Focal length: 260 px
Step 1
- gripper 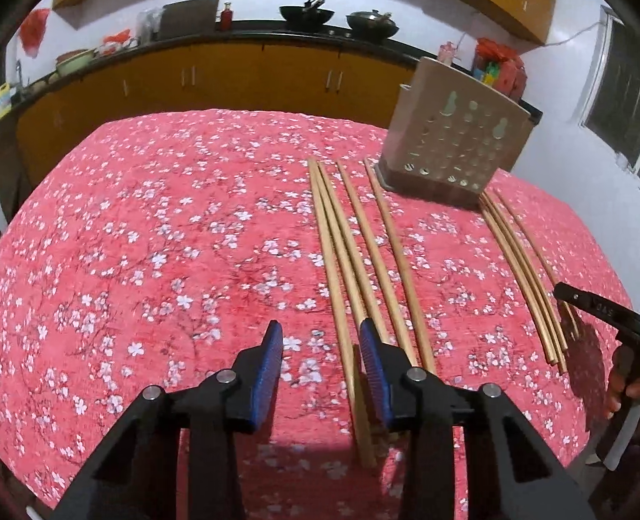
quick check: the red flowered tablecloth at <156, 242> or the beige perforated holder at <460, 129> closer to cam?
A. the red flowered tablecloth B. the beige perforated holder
A.
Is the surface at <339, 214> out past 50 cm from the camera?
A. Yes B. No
B.
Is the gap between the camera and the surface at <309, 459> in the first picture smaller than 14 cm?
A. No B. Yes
B.
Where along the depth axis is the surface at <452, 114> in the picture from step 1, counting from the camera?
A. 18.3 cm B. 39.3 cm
A.
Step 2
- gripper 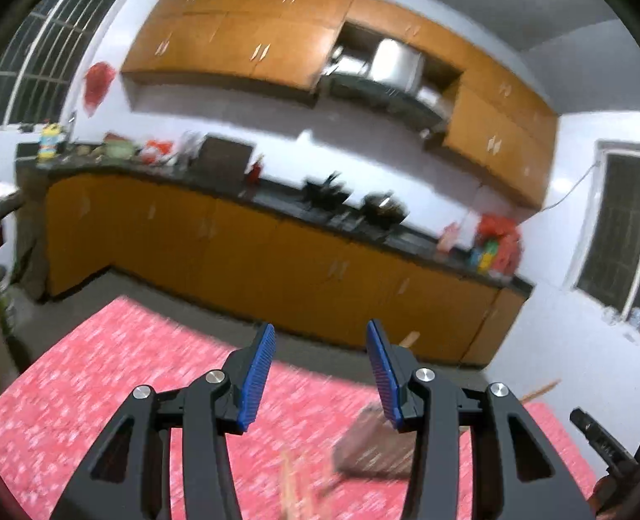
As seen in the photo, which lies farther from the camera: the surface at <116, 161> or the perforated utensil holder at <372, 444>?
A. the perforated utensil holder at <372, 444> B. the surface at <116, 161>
B.
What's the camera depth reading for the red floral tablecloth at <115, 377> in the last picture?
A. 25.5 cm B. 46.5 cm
A.
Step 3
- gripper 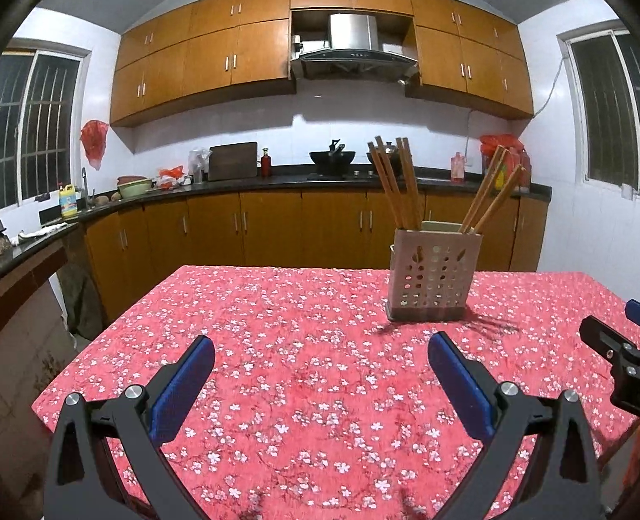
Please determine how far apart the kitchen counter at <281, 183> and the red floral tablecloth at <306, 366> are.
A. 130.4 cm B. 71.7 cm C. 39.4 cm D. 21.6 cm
A.
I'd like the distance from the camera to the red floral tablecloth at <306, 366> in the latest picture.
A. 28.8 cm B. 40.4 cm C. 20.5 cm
A.
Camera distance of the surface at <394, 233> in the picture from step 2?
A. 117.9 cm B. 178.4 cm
B.
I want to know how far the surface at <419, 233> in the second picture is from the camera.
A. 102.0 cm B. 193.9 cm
B.
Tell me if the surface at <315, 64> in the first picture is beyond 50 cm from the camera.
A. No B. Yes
B.
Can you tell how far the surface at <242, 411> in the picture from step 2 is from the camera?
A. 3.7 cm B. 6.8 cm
B.
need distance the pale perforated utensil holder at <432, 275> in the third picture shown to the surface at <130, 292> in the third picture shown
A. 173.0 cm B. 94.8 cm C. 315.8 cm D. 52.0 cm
A.
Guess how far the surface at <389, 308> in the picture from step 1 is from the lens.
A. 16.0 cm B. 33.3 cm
A.
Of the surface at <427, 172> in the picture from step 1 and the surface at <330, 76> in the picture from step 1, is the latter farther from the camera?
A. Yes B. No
A.
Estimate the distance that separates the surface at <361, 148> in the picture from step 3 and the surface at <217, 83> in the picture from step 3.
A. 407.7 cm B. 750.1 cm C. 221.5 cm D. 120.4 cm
D.
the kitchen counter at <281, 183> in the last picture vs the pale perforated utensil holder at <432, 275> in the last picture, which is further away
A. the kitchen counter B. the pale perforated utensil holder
A.
